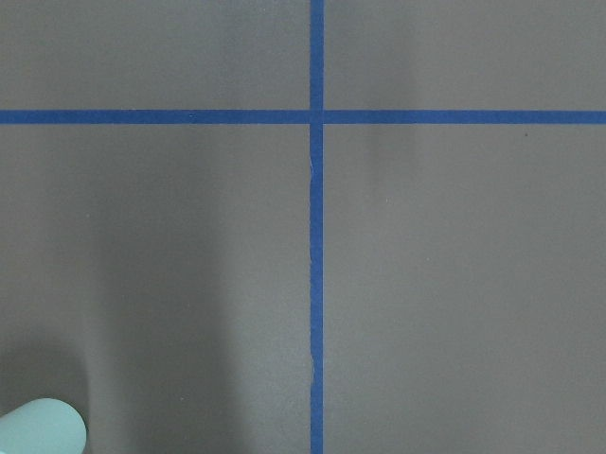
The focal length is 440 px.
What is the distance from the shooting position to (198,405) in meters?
0.337

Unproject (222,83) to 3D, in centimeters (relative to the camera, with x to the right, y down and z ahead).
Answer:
(-5.9, -10.4, 31.9)

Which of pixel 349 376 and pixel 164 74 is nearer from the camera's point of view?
pixel 164 74

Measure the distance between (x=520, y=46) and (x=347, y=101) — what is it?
0.136m

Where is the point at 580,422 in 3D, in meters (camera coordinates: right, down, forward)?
(0.225, 0.160, 0.352)

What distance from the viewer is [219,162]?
0.324 metres

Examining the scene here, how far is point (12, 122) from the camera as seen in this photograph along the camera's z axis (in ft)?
1.033

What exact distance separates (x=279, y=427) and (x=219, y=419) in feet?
0.156

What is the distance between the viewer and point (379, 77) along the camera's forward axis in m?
0.324

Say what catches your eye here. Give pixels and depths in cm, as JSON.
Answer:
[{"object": "green cup", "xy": [44, 427], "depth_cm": 28.7}]

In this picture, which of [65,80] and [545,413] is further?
[545,413]

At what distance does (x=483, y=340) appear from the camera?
0.343 metres

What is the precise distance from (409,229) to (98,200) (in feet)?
0.764

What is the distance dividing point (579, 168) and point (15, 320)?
1.453 feet

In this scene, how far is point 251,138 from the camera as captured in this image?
0.323m

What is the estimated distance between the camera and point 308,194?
12.92 inches

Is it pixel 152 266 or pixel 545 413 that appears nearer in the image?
pixel 152 266

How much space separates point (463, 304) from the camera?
340mm
